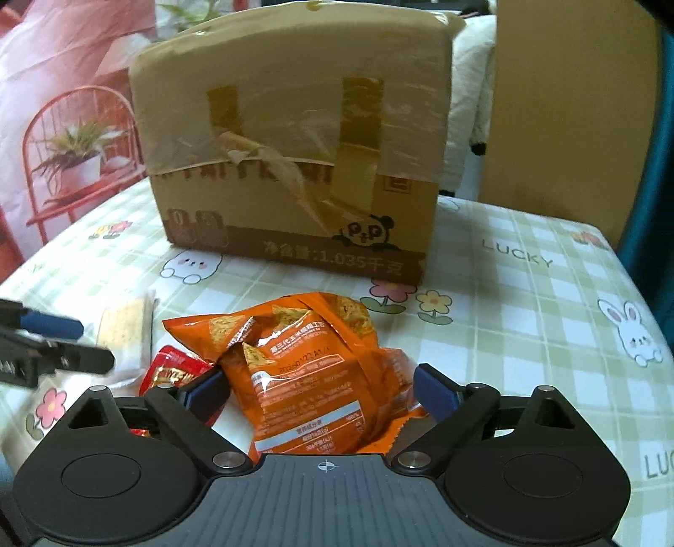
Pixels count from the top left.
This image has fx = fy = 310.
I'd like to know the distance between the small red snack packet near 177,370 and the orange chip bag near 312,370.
The estimated distance from the orange chip bag near 312,370 to the small red snack packet near 177,370 is 4.6 inches.
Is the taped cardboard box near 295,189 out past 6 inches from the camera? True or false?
True.
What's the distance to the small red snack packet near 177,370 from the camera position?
Relative to the camera, the small red snack packet near 177,370 sits at a depth of 7.3 inches.
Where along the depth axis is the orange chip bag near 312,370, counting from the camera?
The orange chip bag near 312,370 has a depth from the camera of 4.5 inches.
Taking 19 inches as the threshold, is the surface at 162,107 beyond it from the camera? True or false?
False.
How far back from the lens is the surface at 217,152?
The distance from the camera to the surface at 217,152 comes out to 9.9 inches.
